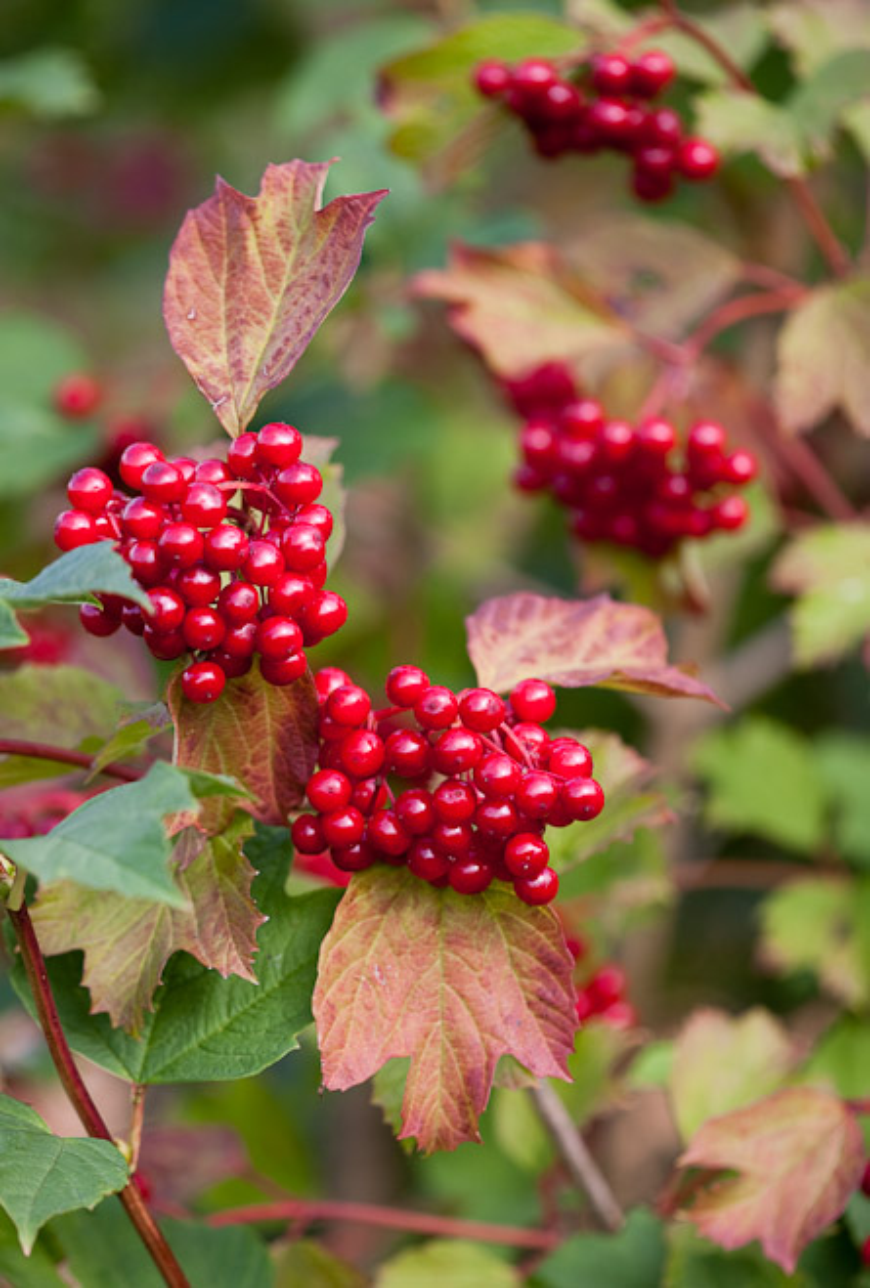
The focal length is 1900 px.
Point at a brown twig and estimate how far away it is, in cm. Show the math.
Location: (391, 1222)
Endpoints: (208, 1218), (560, 1238)
Apparent size = √((560 − 208)² + (1238 − 1218)²) = 353 px
Real size ≈ 11.4 cm
Distance = focal length × real size / apparent size = 1900 × 11.4 / 353 = 61.4 cm
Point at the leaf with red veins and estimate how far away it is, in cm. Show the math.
Location: (440, 995)
Endpoints: (321, 956), (573, 1040)
Apparent size = √((573 − 321)² + (1040 − 956)²) = 266 px
Real size ≈ 6.2 cm
Distance = focal length × real size / apparent size = 1900 × 6.2 / 266 = 44.3 cm
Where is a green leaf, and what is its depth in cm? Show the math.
Location: (208, 1001)
Endpoints: (79, 1052), (329, 923)
Apparent size = √((329 − 79)² + (1052 − 923)²) = 281 px
Real size ≈ 7.1 cm
Distance = focal length × real size / apparent size = 1900 × 7.1 / 281 = 48.0 cm
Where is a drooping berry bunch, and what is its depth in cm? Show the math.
Location: (444, 784)
Endpoints: (319, 765), (601, 808)
Apparent size = √((601 − 319)² + (808 − 765)²) = 285 px
Real size ≈ 6.7 cm
Distance = focal length × real size / apparent size = 1900 × 6.7 / 285 = 44.7 cm
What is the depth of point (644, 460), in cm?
64.4
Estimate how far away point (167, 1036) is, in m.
0.480
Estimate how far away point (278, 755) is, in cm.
44.7
